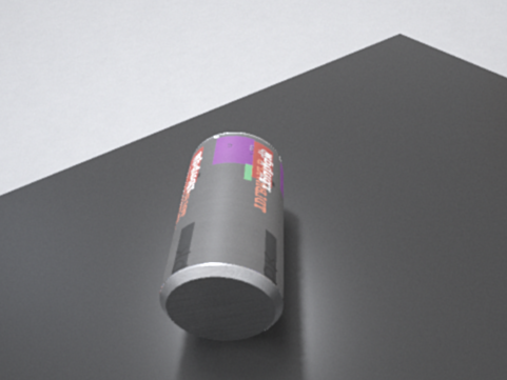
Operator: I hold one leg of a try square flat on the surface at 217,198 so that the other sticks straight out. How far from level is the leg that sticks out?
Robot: 88°
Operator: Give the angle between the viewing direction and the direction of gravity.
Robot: 50°
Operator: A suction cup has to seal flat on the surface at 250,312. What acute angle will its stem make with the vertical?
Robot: 90°
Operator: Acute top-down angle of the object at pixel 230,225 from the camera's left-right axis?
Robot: 87°
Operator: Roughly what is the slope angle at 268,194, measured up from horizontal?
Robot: 52°
